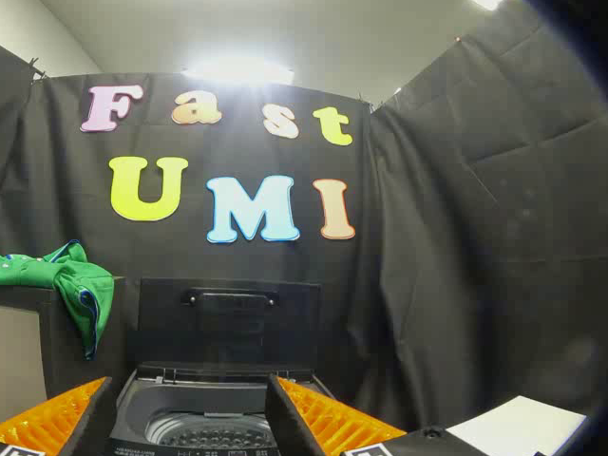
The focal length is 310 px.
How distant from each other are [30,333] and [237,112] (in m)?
1.348

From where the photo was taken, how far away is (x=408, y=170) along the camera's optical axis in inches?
53.39

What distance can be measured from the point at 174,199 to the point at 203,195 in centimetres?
12.1

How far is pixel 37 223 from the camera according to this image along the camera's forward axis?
0.854 m

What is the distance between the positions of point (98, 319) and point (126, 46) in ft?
9.713

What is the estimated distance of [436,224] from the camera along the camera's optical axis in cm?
116.5

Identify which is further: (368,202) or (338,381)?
(368,202)

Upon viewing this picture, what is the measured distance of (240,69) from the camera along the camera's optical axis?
8.649 ft

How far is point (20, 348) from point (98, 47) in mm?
3043

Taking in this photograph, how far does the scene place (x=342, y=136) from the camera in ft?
5.012

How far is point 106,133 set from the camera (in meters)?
1.099

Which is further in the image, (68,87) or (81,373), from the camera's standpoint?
(68,87)

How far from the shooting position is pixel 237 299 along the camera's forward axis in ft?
1.788

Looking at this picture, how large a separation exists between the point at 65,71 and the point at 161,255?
186.1 cm

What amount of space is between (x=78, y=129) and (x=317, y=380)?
54.38 inches

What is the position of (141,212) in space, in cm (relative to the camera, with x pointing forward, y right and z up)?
(108.7, -62.3, 8.1)

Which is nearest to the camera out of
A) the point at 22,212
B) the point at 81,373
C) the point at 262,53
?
the point at 81,373

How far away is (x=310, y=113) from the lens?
150.7cm

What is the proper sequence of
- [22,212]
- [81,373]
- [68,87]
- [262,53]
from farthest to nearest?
[262,53] → [68,87] → [22,212] → [81,373]

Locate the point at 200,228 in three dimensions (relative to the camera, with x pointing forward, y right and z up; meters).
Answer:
(1.147, -0.392, 0.001)

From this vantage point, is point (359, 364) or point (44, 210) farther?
point (359, 364)

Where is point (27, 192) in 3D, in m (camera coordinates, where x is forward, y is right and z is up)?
(0.839, -1.029, 0.201)

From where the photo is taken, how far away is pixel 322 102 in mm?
1576
